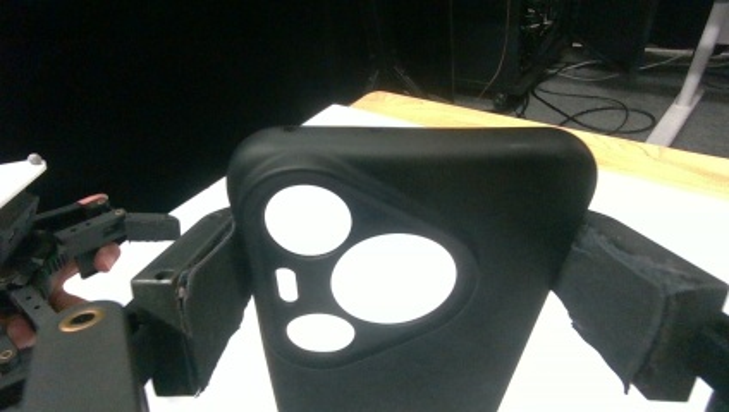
(1) The spot at pixel (722, 248) — depth?
a. 17.2 inches
b. 11.5 inches
c. 7.7 inches
Solution: b
(2) The spot at pixel (422, 23) — depth?
a. 54.3 inches
b. 24.7 inches
c. 119.3 inches
d. 11.3 inches
Solution: a
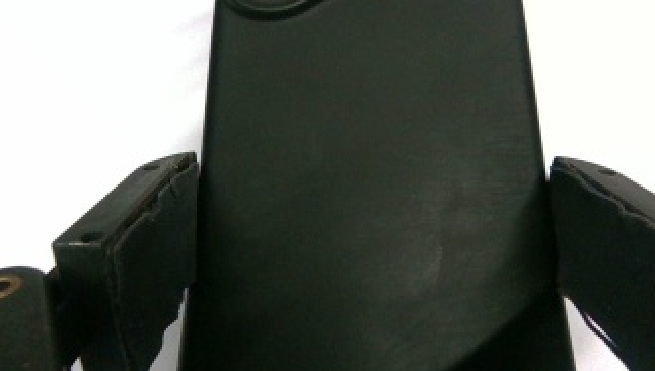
(3) The spot at pixel (361, 345) — depth?
a. 5.7 inches
b. 3.0 inches
Solution: b
(4) The spot at pixel (165, 84) — depth?
a. 9.9 inches
b. 6.7 inches
Solution: b
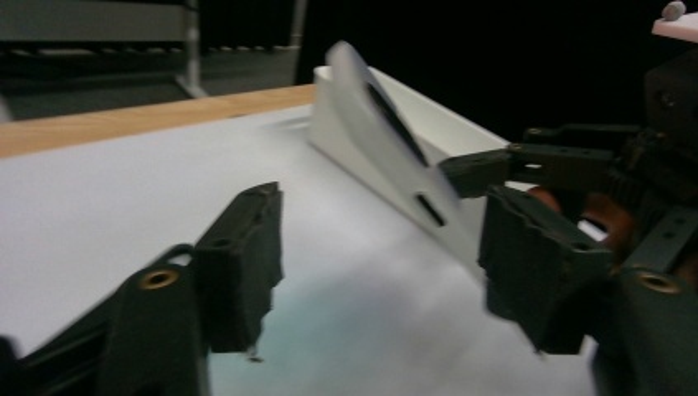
(5) The spot at pixel (472, 362) — depth?
a. 20.1 inches
b. 11.0 inches
Solution: b
(6) The spot at pixel (449, 334) — depth?
a. 11.5 inches
b. 23.4 inches
Solution: a
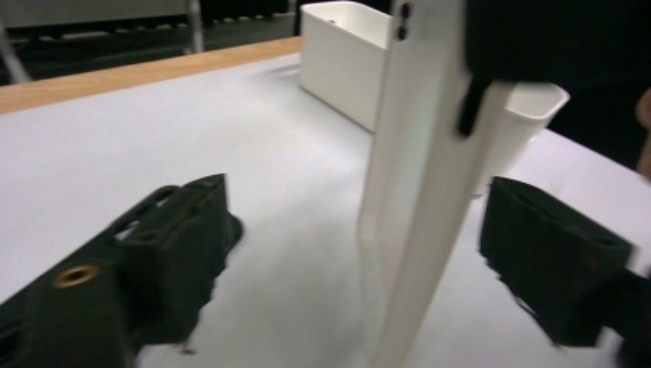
(7) The spot at pixel (134, 264) — depth?
a. 5.3 inches
b. 11.2 inches
c. 2.5 inches
d. 1.1 inches
Solution: c
(8) The spot at pixel (181, 308) — depth?
a. 2.7 inches
b. 4.4 inches
Solution: a
